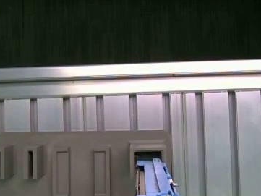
<question>Which is closer: the spot at <243, 92>, the spot at <177, 51>?</question>
<answer>spot at <243, 92></answer>
<question>Please report the distance between the lens and the spot at <24, 81>. Report lengths in cm. No need to be exact. Number only.</question>
<answer>35</answer>
<question>What's the camera's distance to the spot at <22, 121>, in cm? No need to be exact. Number only.</question>
<answer>35</answer>
<question>What's the spatial distance between the spot at <243, 92> and the spot at <22, 121>, in cm? No need to be exact. Number only.</question>
<answer>27</answer>
<question>How far is the spot at <127, 57> beyond the spot at <118, 150> as seen from the camera, in cm? No need to be exact. Number only.</question>
<answer>84</answer>
<question>Say whether the spot at <53, 55> is located less than 200 cm from the camera that shot this. Yes or no?</question>
<answer>Yes.</answer>
